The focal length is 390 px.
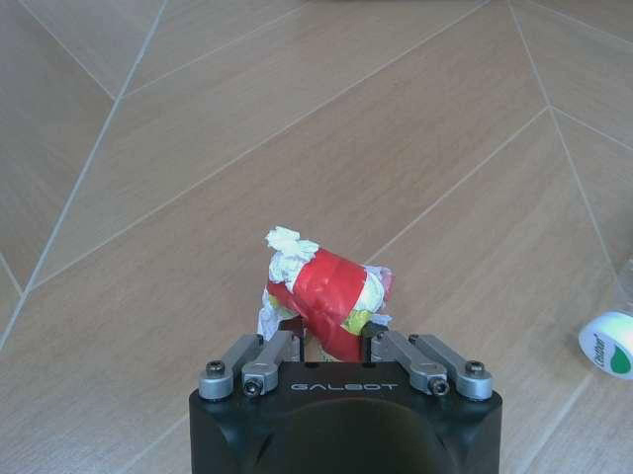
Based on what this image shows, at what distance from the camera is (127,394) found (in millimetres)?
225

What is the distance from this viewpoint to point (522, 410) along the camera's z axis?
215mm

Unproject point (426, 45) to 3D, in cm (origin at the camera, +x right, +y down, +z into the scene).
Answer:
(12.0, -20.1, 39.5)

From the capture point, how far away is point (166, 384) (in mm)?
228

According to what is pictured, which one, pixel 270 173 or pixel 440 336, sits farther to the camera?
pixel 270 173

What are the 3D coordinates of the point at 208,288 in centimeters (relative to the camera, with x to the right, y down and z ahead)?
(-6.9, 3.3, 26.1)

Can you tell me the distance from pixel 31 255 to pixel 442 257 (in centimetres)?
29.4

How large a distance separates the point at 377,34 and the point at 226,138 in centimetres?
20.9

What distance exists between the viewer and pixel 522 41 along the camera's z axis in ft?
1.289

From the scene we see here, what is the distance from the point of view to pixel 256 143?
0.331 m

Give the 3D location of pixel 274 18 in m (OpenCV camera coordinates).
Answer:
(-0.041, -0.251, 0.431)

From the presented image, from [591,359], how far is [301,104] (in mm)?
292

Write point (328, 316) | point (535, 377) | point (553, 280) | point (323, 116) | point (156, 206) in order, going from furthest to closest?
point (323, 116) > point (156, 206) > point (553, 280) > point (535, 377) > point (328, 316)

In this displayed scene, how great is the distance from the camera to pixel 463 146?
0.321m

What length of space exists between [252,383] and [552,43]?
1.474ft

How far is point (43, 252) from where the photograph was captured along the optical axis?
27.8 centimetres

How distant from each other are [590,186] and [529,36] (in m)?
0.200

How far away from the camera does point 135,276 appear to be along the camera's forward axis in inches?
10.49

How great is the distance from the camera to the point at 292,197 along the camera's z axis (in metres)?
0.299

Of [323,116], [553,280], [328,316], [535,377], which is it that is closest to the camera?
[328,316]

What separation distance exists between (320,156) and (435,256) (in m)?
0.124

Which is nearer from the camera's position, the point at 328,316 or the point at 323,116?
the point at 328,316

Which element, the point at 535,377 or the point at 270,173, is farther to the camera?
the point at 270,173
